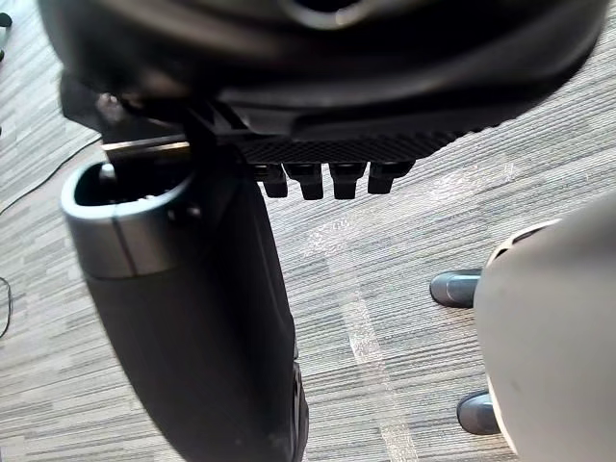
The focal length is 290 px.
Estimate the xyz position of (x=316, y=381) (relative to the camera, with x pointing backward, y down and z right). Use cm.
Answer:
(-57.3, 29.0, 0.1)

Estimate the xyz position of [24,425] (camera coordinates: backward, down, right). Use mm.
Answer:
(-847, 587, -899)

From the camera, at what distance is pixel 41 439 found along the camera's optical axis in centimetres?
81.5

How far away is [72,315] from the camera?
32.59 inches

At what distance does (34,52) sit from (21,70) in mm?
93

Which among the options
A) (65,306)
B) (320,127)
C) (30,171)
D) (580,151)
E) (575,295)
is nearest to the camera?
(320,127)

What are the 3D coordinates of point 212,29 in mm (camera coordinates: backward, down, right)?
(-36, -26, -13)

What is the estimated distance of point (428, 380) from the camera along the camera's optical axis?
0.505m

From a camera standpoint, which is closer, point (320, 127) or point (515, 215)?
point (320, 127)

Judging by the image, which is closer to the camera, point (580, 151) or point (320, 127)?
point (320, 127)

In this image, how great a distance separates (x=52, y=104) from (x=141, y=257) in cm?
141.4

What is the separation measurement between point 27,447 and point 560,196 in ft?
4.976

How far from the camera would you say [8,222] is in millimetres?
1001

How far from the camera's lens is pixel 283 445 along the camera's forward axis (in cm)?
7.1

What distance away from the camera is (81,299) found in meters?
0.823

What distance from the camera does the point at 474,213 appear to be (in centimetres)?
51.9

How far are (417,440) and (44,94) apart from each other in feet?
5.129

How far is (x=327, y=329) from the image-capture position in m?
0.578

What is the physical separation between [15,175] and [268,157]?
4.802 ft

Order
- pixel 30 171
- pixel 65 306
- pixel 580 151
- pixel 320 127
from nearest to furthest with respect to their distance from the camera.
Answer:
pixel 320 127 < pixel 580 151 < pixel 65 306 < pixel 30 171

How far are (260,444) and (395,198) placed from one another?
1.783 feet

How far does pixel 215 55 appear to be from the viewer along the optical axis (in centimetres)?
3.8

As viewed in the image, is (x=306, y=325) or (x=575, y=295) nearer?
(x=575, y=295)
